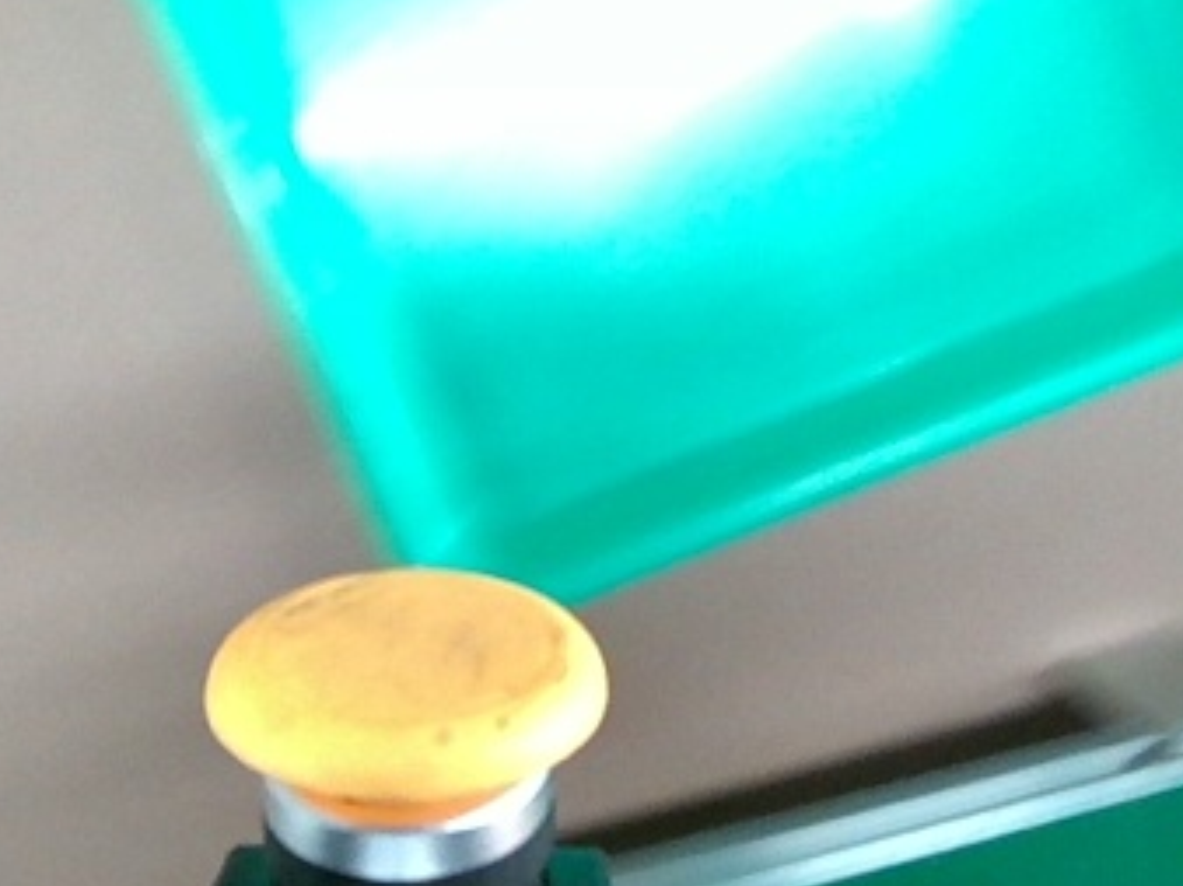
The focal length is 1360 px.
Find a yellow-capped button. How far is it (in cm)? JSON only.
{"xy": [407, 691], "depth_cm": 13.5}
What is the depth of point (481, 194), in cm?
34.3
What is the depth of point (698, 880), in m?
0.310
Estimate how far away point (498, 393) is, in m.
0.351
